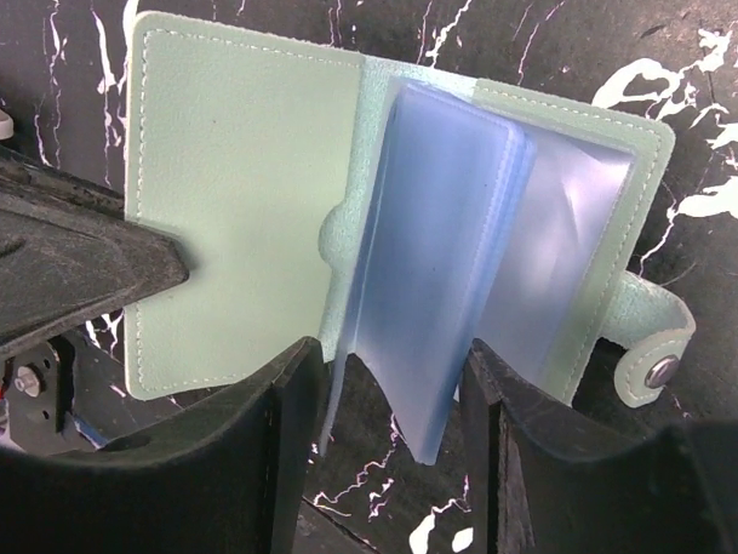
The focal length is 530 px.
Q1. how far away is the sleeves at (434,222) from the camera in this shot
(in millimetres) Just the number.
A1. 138

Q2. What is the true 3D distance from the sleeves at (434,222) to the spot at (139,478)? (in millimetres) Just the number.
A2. 101

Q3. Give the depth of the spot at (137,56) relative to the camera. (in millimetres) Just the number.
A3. 116

